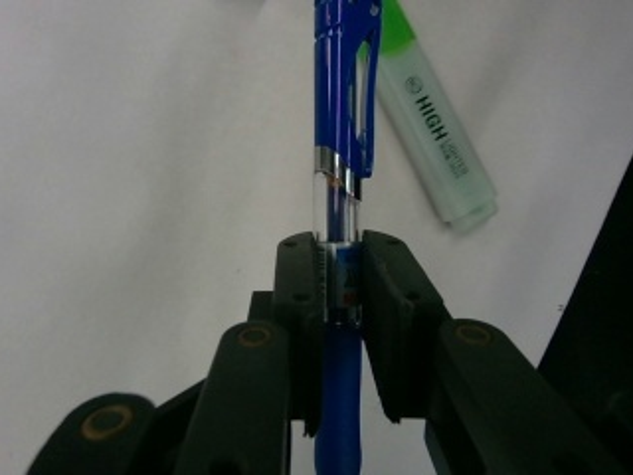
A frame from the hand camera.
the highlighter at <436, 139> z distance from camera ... 17.9 cm
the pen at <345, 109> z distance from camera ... 8.4 cm
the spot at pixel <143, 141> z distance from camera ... 17.5 cm
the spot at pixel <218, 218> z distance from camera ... 18.0 cm
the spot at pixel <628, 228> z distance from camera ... 22.6 cm
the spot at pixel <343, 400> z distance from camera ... 8.7 cm
